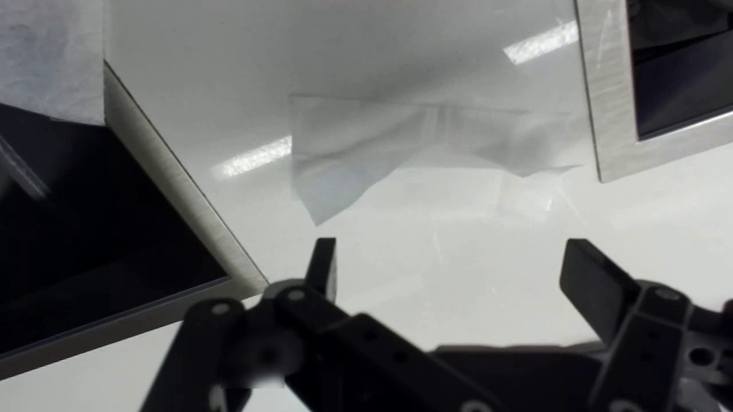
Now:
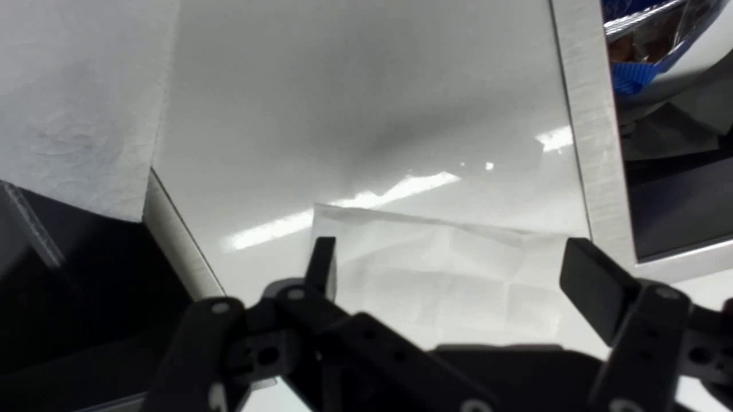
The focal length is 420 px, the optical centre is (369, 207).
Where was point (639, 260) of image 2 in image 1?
[640, 137]
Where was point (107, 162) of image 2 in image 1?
[54, 56]
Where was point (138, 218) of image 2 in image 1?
[101, 121]
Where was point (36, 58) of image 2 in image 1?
out of view
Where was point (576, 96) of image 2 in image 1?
out of view
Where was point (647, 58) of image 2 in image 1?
out of view
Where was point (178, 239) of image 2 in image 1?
[149, 143]
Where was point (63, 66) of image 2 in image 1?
out of view
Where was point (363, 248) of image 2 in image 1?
[347, 141]
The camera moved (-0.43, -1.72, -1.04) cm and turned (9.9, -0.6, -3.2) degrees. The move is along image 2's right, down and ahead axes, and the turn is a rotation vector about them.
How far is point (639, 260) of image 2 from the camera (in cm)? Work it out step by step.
Same point in image 1: (640, 137)
Lens distortion: small
Corrected for the turn = (640, 137) rotated by (-9.9, 0.6, 3.2) degrees = (645, 225)
Disparity in y = 225 − 260 = -35 px
Pixels from centre = 225 − 207 = 18 px
Depth = (focal length × move down − pixels from centre × move ahead) / disparity = (420 × (-1.72) − 18 × (-1.04)) / (-35) = (-722.4 − (-18.72)) / (-35) = -703.68 / (-35) = 20.1 cm
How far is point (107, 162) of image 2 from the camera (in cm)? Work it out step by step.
Same point in image 1: (54, 56)
Lens distortion: small
Corrected for the turn = (54, 56) rotated by (-9.9, 0.6, 3.2) degrees = (82, 119)
Disparity in y = 119 − 162 = -43 px
Pixels from centre = 119 − 207 = -88 px
Depth = (focal length × move down − pixels from centre × move ahead) / disparity = (420 × (-1.72) − (-88) × (-1.04)) / (-43) = (-722.4 − 91.52) / (-43) = -813.92 / (-43) = 18.9 cm
